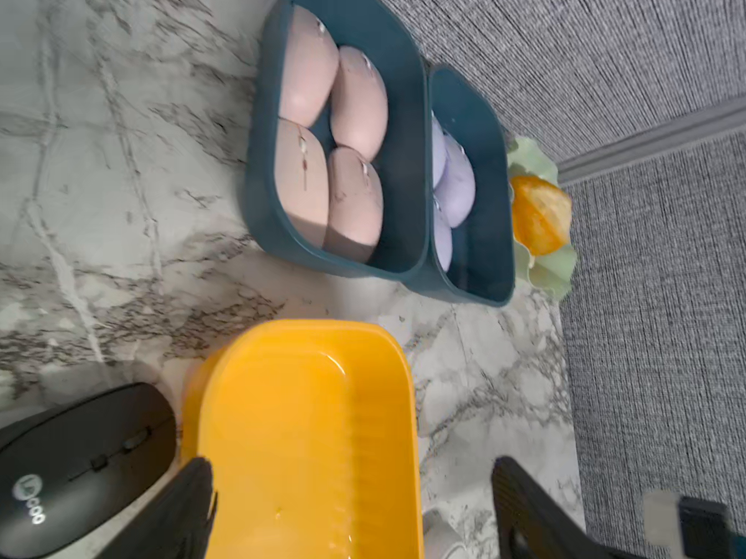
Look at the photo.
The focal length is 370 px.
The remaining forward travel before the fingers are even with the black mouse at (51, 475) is 47 millimetres.
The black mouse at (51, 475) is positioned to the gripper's left.
